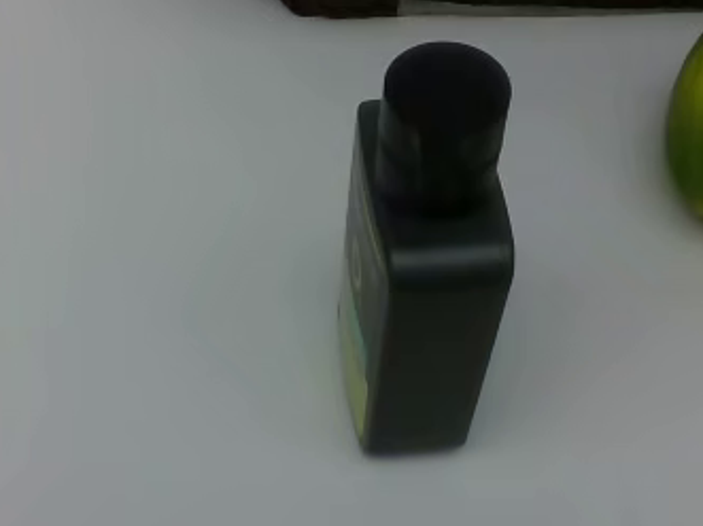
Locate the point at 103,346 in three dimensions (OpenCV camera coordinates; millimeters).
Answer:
(-84, 28, 431)

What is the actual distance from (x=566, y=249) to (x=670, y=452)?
3.39 inches

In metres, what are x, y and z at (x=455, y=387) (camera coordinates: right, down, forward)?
(0.030, 0.036, 0.379)

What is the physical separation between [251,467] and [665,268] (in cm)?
16.7

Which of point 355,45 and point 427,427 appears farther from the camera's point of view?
point 355,45

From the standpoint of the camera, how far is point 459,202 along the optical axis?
334mm

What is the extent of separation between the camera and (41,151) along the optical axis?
0.483 m

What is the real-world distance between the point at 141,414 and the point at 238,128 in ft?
0.436

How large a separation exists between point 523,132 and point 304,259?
0.106 metres

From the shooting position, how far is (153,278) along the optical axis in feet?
1.476

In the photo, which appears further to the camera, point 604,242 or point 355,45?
point 355,45

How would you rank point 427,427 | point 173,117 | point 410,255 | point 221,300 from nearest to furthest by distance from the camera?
point 410,255, point 427,427, point 221,300, point 173,117

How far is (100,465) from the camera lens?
15.86 inches

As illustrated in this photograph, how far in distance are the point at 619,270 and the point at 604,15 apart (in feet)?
0.439

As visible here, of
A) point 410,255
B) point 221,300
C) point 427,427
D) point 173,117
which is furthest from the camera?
point 173,117

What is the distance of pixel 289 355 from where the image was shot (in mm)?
434

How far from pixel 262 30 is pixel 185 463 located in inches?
8.02

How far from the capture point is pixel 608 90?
521 mm

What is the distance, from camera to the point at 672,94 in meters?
0.478

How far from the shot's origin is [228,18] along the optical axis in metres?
0.535

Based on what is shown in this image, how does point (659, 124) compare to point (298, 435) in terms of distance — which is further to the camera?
point (659, 124)

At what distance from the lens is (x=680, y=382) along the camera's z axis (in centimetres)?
43.8

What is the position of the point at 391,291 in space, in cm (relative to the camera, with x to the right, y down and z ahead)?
(1.1, 0.8, 34.2)
